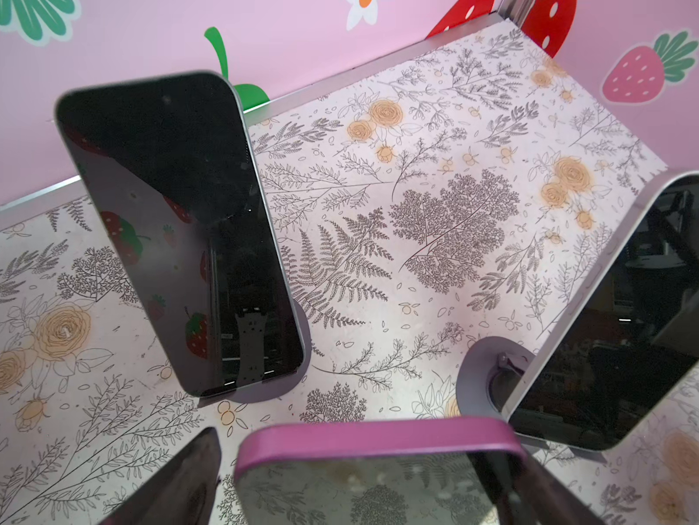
From the viewpoint of this shot, is the spot at pixel 291,181 under 20 centimeters away?
=> no
From the viewpoint of this shot, is the spot at pixel 566,273 under 20 centimeters away?
=> no
From the viewpoint of this shot, is the spot at pixel 397,109 under 24 centimeters away?
=> no
From the viewpoint of this shot, is the spot at pixel 667,298 under 30 centimeters away?
=> yes
